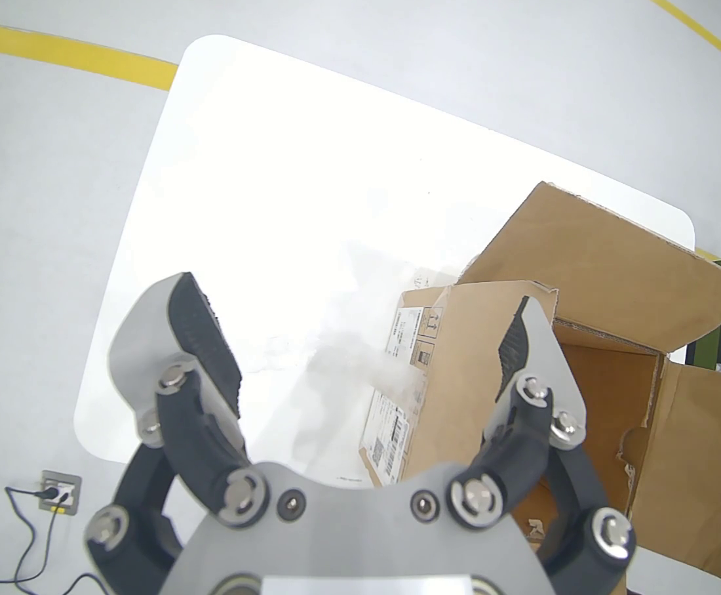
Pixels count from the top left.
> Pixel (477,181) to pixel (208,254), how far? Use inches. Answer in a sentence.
That's roughly 16.7 in.
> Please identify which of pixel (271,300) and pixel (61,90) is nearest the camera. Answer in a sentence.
Pixel (271,300) is closer.
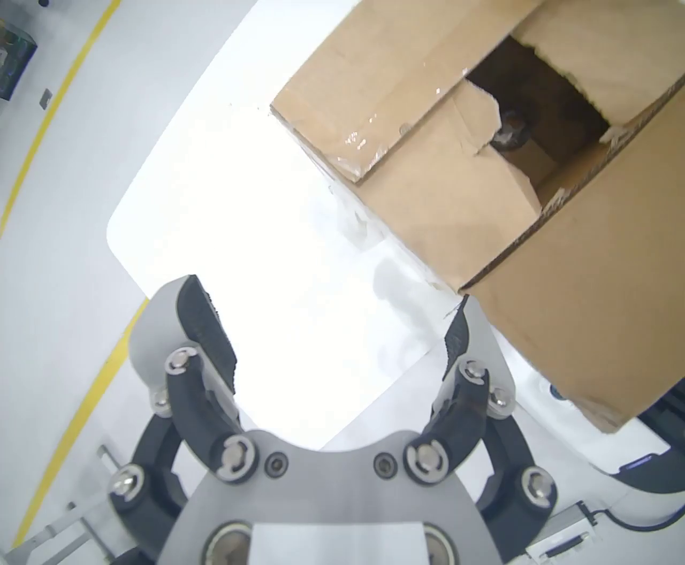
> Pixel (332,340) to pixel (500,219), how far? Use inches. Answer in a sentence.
That's roughly 10.8 in.
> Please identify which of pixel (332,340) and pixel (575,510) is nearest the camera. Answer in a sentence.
Pixel (332,340) is closer.
